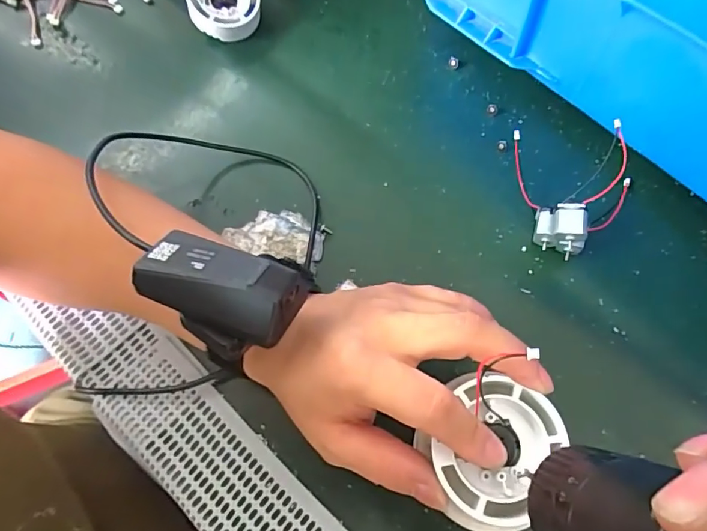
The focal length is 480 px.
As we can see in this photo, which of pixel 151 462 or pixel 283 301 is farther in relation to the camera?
pixel 151 462

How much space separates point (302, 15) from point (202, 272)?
29.0cm

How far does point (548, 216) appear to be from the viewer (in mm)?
292

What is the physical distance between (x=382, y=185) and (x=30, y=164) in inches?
7.87

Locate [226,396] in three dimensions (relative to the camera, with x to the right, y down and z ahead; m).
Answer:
(-0.071, 0.075, 0.292)

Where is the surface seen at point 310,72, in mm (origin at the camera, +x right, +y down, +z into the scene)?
(-33, -155, 379)

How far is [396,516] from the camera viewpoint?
0.853 feet

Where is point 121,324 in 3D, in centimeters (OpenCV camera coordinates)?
(-13.9, 3.4, 31.1)

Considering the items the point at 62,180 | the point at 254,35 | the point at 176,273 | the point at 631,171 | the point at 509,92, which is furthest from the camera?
the point at 254,35

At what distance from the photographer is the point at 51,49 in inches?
16.00

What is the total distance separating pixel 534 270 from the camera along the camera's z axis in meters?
0.298

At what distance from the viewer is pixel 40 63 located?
1.343 feet

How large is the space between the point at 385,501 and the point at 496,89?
0.927 ft

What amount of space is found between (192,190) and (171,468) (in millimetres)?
177

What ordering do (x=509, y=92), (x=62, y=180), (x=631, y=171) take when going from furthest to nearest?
(x=509, y=92), (x=631, y=171), (x=62, y=180)

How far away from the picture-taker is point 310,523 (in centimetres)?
26.3

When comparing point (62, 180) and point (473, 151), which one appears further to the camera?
point (473, 151)

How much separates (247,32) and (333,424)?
31.5 cm

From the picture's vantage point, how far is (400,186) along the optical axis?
1.073 feet

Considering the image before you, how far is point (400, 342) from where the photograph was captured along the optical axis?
0.195 meters

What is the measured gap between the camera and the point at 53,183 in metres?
0.268

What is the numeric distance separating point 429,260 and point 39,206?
21.9cm

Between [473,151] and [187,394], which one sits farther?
[473,151]
